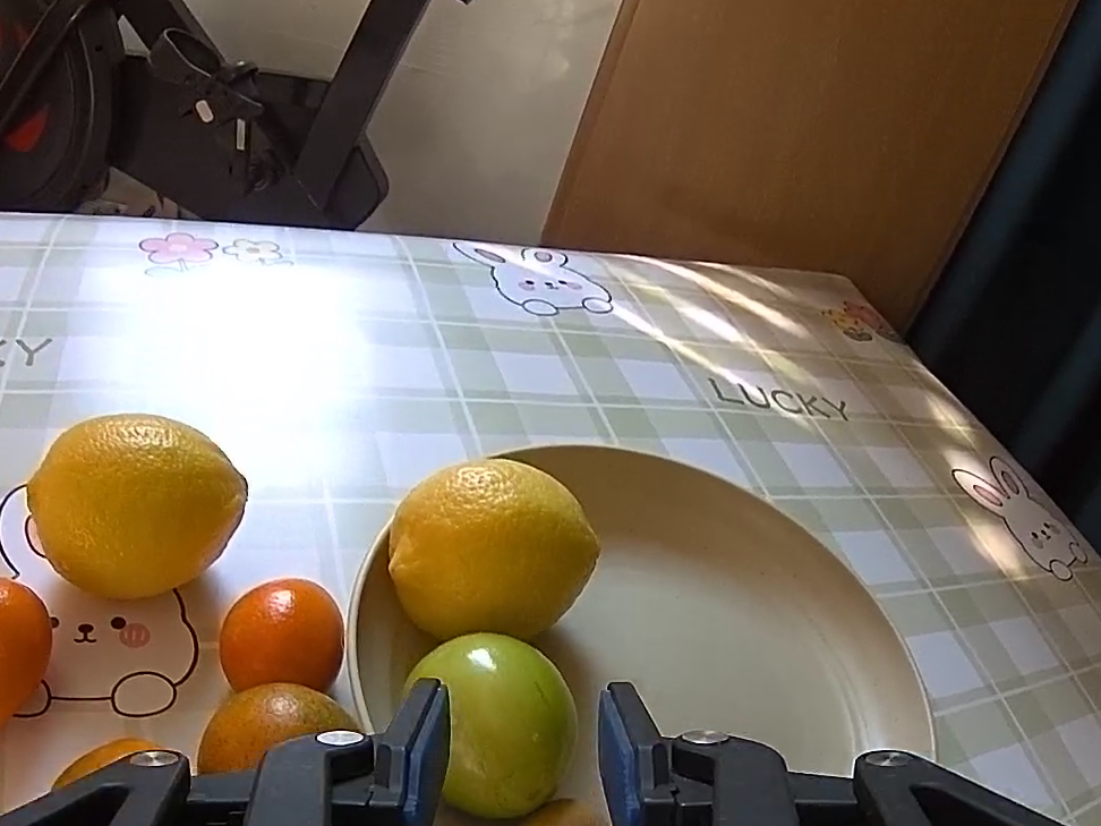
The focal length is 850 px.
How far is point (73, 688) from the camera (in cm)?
21.2
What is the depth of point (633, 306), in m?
0.463
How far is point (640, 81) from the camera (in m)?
0.559
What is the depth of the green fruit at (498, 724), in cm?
21.7
